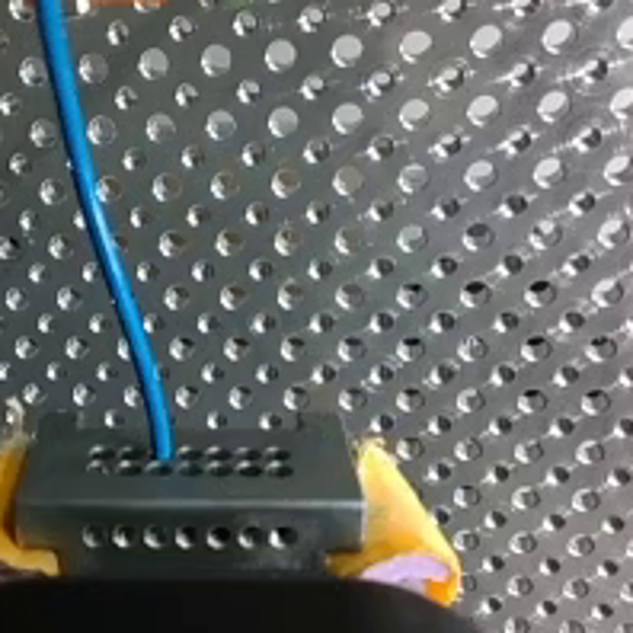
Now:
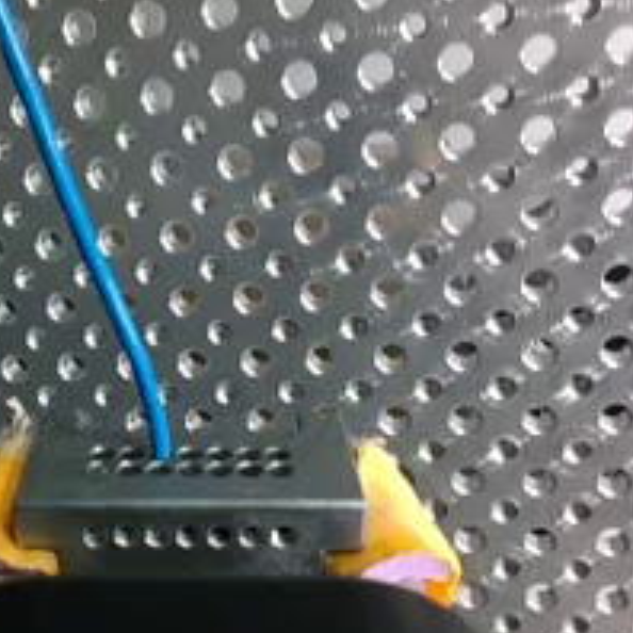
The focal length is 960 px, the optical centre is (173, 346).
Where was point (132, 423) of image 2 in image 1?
hidden
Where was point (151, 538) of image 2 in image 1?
moved
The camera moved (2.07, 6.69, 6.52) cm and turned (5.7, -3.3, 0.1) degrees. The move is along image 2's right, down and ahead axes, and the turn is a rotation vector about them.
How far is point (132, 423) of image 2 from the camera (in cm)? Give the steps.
Same point in image 1: hidden, so can't triangulate
Depth by eye ≈ 31.2 cm
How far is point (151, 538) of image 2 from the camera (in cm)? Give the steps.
Same point in image 1: it moved, so can't triangulate
Depth by eye ≈ 11.5 cm
